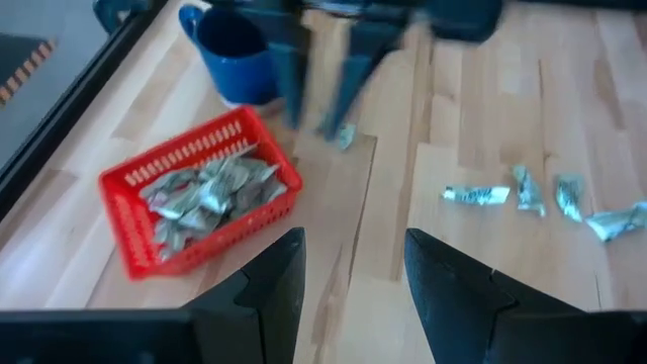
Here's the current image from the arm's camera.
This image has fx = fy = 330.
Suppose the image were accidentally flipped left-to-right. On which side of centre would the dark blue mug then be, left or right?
right

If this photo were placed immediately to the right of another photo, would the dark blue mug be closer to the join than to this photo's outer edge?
yes

